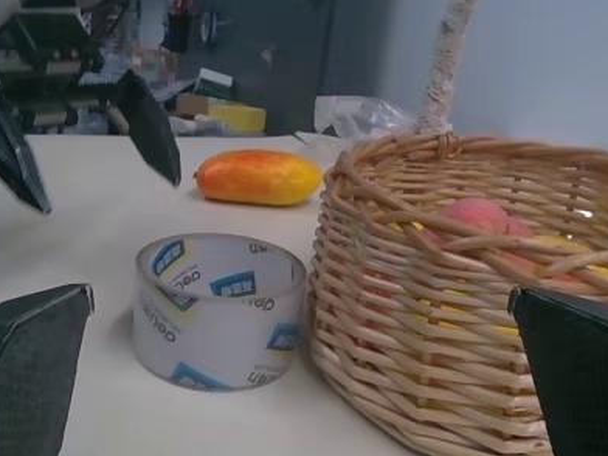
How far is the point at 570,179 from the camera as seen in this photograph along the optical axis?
376 millimetres

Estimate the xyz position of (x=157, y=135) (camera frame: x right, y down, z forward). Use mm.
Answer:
(-84, -53, 347)

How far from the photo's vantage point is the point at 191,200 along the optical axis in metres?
0.554

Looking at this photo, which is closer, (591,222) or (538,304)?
(538,304)

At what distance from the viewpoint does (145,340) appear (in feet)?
0.957

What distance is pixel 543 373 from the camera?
0.094m

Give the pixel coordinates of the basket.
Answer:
(514, 340)

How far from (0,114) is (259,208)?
28.6cm

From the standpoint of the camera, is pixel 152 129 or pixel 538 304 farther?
pixel 152 129

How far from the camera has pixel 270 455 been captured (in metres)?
0.257

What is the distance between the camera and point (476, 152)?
0.381 meters

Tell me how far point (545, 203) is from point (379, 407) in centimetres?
19.0

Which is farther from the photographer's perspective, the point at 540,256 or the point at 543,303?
the point at 540,256

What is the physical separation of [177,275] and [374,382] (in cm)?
12.4

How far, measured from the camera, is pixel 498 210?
30.3 cm

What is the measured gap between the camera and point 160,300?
27.1cm

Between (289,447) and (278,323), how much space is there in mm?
55

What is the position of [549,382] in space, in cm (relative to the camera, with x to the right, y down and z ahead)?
(3.6, 2.3, 9.2)
